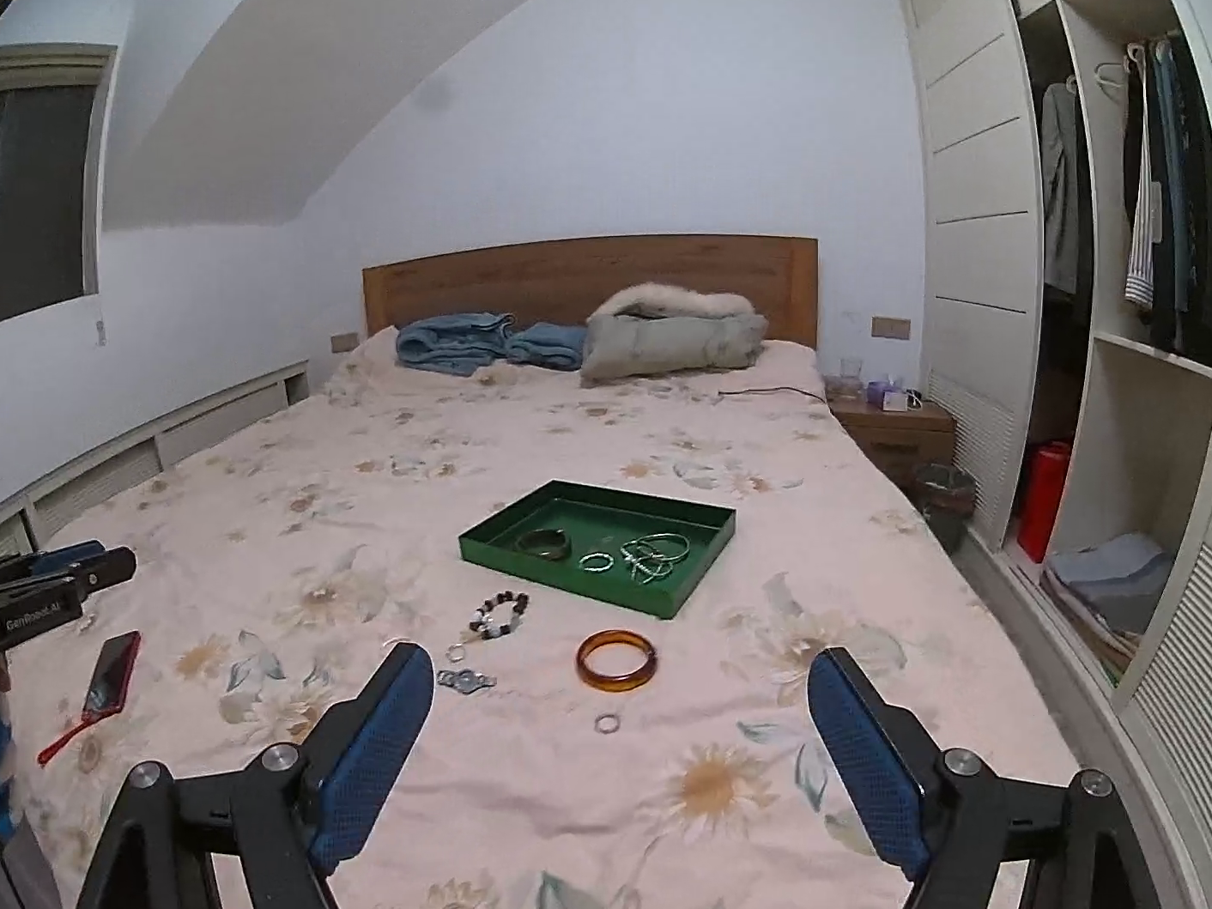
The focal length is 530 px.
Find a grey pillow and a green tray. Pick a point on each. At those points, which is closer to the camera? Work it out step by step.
Grey pillow: pixel (620, 346), depth ~ 149.2 cm
Green tray: pixel (596, 517), depth ~ 77.0 cm
Comparison: 77.0 < 149.2
Closer: green tray
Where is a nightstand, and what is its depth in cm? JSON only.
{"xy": [897, 439], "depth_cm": 160.4}
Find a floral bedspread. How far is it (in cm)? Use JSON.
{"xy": [677, 873], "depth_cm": 28.1}
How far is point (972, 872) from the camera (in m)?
0.046
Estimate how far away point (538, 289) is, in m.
1.916
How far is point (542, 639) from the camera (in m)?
0.516
